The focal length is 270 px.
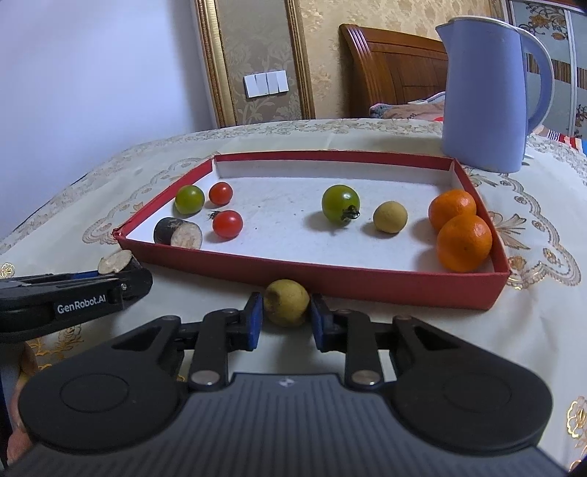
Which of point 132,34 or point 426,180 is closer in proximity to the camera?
point 426,180

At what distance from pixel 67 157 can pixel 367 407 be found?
114.2 centimetres

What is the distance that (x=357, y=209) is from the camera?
23.1cm

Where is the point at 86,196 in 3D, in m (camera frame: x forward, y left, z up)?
(0.450, 0.414, 0.076)

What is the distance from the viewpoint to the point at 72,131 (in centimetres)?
72.5

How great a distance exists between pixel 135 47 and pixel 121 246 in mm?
943

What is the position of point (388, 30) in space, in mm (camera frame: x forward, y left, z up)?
(1038, -517, 1034)

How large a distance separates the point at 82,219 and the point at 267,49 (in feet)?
2.95

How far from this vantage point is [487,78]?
25.5cm

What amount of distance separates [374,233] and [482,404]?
193mm

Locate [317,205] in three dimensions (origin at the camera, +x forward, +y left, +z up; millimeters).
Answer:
(278, -31, 29)

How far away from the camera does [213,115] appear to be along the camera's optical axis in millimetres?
948

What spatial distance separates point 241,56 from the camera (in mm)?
851

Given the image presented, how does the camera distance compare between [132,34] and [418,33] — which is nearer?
[132,34]

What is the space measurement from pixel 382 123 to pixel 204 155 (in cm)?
39.1

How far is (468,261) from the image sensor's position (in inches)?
6.05

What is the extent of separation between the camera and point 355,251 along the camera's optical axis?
212mm

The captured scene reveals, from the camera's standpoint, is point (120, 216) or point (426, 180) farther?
point (120, 216)

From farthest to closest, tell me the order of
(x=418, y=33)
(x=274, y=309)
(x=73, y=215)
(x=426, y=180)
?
1. (x=418, y=33)
2. (x=73, y=215)
3. (x=426, y=180)
4. (x=274, y=309)

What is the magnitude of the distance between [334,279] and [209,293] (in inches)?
3.69

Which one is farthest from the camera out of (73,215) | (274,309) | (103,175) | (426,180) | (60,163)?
(60,163)

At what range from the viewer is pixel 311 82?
1023 mm

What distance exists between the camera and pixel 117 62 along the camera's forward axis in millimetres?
708
